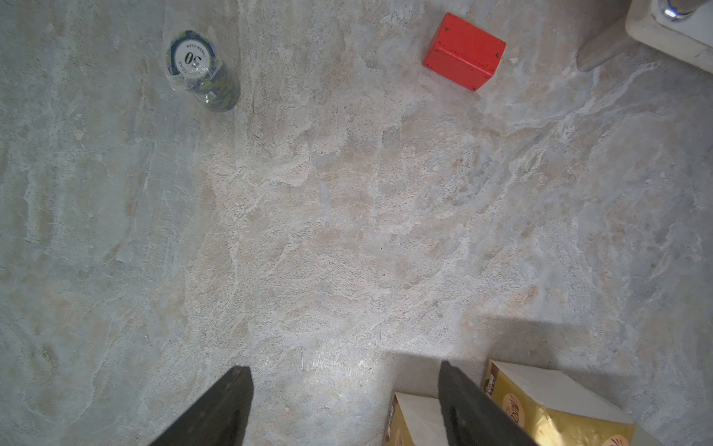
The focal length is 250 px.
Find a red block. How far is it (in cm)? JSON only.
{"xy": [464, 56], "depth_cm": 21.0}
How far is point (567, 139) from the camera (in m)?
0.24
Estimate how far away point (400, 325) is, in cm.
25.2
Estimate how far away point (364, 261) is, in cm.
24.6
